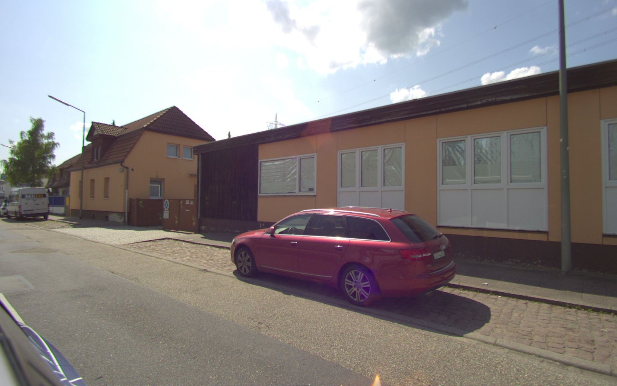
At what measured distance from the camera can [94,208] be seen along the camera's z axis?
24.5 metres

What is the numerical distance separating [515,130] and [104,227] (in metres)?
18.4

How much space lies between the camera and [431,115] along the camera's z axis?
8.29 metres

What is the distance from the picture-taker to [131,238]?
12439 millimetres

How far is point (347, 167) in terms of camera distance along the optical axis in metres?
9.95

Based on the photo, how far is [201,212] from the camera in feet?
49.5

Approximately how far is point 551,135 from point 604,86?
115 cm

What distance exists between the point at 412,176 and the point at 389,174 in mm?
706

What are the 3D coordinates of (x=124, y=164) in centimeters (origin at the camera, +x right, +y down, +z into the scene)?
(-1154, -171, 2067)

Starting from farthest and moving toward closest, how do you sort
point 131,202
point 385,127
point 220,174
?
point 131,202 > point 220,174 > point 385,127

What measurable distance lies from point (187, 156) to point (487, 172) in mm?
21121

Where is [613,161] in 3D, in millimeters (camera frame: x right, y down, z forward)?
(5882, -566, 6090)

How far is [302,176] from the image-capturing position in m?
11.2

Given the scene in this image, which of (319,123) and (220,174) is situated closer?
(319,123)

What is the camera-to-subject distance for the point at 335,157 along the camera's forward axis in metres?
10.2

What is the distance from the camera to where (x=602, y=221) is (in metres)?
6.09

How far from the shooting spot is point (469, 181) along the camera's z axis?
25.2 ft

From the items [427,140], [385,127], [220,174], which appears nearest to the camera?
[427,140]

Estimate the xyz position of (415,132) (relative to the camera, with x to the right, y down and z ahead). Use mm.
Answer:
(2962, -1541, 8536)

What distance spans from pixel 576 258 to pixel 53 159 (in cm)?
5704

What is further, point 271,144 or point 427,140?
point 271,144

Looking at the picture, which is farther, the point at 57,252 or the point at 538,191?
the point at 57,252

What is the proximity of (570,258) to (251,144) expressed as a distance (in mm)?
10345
